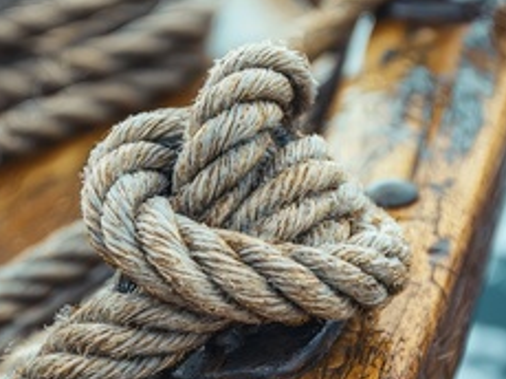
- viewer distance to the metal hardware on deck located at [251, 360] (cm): 74.5
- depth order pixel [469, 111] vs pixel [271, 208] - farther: pixel [469, 111]
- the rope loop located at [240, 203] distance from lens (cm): 73.4
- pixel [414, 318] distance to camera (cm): 79.2
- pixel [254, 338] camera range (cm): 76.0
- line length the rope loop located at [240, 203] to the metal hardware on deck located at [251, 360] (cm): 7.4
